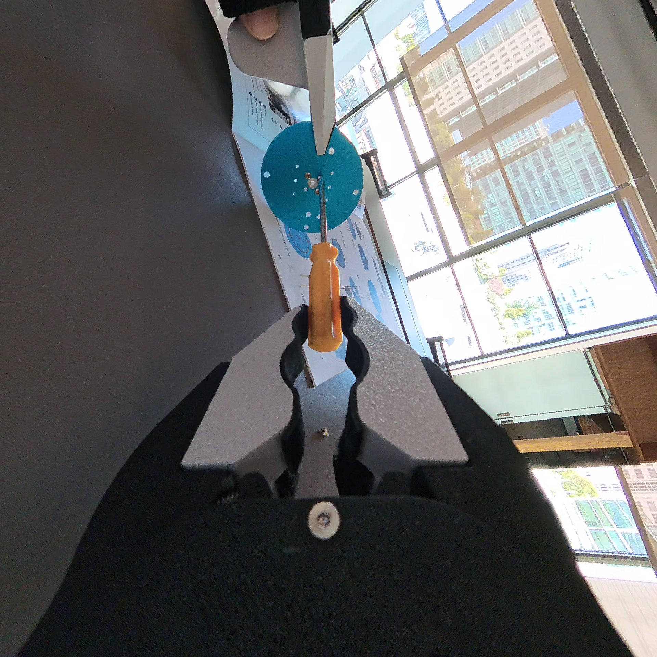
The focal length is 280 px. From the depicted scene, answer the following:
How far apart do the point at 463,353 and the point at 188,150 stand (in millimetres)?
3624

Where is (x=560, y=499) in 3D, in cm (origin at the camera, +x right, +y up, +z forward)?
(245.6, -180.8, 291.6)

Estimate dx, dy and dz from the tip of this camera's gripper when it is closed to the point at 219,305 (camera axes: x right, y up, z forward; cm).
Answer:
(-6.2, 0.0, 0.7)

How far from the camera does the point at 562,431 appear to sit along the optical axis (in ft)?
9.564

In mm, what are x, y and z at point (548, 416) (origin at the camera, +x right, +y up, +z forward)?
(2327, -929, 2917)

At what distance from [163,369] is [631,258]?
382.5 cm

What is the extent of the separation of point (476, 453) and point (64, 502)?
0.397 ft

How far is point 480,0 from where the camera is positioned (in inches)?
118.97

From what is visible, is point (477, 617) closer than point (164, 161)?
Yes

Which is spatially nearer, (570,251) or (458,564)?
(458,564)

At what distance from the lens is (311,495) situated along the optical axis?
0.177m

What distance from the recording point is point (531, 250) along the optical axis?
2.941 meters

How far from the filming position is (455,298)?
3345 millimetres

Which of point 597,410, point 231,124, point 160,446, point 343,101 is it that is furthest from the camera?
point 343,101

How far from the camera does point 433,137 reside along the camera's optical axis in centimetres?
334.6

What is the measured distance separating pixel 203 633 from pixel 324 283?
0.131 m

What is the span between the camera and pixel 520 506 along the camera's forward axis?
0.056 meters

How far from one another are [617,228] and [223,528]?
3.855 m

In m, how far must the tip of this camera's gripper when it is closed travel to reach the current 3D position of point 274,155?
0.131

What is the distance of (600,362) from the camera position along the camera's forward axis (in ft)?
7.388

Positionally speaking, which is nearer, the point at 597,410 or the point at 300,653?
the point at 300,653

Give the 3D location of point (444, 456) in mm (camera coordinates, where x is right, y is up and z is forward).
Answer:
(27, -30, 65)

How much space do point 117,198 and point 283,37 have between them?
13.0cm

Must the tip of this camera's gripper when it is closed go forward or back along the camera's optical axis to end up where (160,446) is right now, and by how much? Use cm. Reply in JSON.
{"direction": "back", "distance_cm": 8.6}

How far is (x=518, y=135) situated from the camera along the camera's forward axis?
293.0 cm

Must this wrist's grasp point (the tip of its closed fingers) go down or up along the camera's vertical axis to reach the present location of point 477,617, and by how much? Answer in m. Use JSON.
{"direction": "down", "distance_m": 0.055}

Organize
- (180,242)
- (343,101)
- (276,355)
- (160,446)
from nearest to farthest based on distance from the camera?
(160,446) < (276,355) < (180,242) < (343,101)
